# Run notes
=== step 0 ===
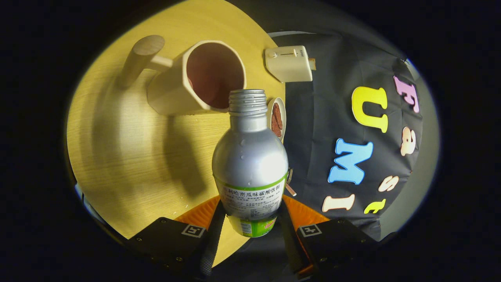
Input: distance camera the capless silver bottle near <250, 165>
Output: ~8 centimetres
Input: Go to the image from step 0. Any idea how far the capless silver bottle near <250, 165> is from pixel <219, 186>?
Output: ~4 centimetres
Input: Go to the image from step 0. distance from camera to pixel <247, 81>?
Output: ~34 centimetres
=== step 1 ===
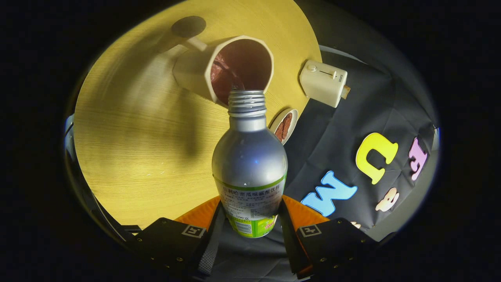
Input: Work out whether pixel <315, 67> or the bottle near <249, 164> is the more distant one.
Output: pixel <315, 67>
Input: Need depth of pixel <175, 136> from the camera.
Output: ~21 centimetres
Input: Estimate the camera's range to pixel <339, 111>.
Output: ~60 centimetres
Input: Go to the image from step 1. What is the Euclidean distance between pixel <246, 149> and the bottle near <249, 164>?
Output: ~1 centimetre
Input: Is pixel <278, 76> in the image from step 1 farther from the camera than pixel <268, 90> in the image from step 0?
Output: no
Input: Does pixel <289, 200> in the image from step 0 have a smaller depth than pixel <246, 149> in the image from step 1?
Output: no
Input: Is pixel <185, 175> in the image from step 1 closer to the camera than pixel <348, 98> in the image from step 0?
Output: yes
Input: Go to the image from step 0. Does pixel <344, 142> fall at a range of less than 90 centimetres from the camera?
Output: yes
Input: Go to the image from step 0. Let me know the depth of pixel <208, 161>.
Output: ~26 centimetres
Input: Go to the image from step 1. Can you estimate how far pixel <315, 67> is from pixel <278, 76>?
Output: ~16 centimetres
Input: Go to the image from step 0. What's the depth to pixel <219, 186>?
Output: ~10 centimetres
